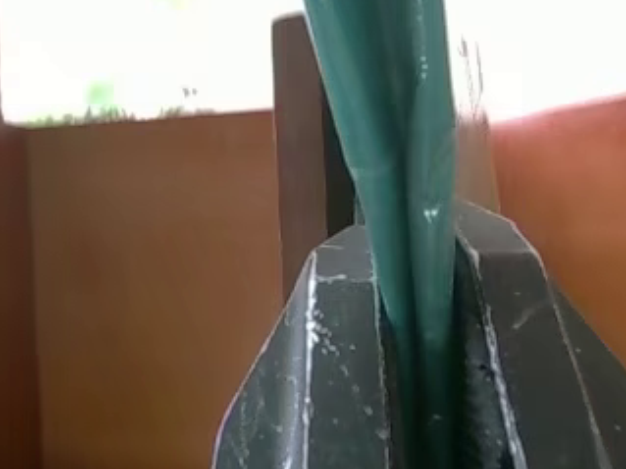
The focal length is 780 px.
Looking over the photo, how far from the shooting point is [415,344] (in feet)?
0.225

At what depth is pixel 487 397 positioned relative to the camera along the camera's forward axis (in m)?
0.063

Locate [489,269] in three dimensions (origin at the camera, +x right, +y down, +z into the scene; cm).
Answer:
(1.6, 0.3, 7.0)

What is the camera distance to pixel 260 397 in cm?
6.3

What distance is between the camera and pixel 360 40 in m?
0.060

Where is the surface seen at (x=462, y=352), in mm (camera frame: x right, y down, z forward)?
(13, 10, 68)

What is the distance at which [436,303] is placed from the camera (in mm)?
67

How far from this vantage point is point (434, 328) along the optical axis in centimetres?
6.7

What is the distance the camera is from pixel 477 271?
2.75 inches

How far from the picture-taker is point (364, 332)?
65mm

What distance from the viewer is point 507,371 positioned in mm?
61

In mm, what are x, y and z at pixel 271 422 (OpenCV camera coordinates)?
(-3, 15, 61)
